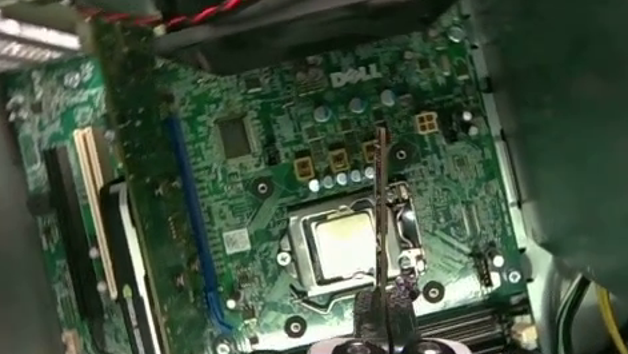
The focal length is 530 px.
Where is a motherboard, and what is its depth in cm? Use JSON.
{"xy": [202, 202], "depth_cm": 27.8}
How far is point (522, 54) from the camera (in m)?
0.23
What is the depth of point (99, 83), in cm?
27.8
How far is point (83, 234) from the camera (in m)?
0.27
